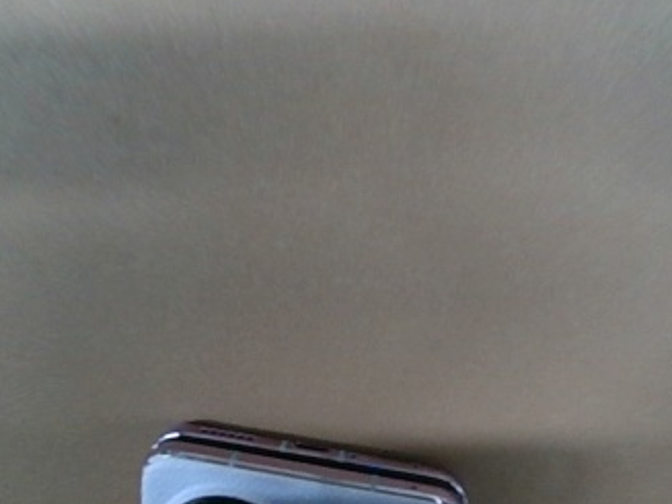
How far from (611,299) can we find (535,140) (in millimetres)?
37

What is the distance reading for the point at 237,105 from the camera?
0.163 meters

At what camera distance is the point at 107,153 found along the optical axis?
17.0 centimetres

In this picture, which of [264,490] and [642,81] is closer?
[642,81]

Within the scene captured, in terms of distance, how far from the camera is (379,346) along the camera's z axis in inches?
6.82

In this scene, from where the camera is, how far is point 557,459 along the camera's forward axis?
174mm

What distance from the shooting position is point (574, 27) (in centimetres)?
15.0

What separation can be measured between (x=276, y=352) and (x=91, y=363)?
0.145 ft

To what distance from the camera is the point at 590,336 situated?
0.542 feet

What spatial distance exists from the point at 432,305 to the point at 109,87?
0.264 feet

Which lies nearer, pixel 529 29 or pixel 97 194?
pixel 529 29

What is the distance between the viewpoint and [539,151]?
15.7 cm

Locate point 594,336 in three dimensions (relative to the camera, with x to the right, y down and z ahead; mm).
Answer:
(55, 18, 165)

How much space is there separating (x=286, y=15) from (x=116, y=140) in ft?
0.146

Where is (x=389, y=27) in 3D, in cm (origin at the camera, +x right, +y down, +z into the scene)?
(1.0, -4.3, 15.5)

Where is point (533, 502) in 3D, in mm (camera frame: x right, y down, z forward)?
(45, 58, 178)

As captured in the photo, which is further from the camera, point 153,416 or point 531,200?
point 153,416

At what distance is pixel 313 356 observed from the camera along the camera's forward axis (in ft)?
0.579

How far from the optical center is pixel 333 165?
16.4 centimetres

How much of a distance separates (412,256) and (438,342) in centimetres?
2.0
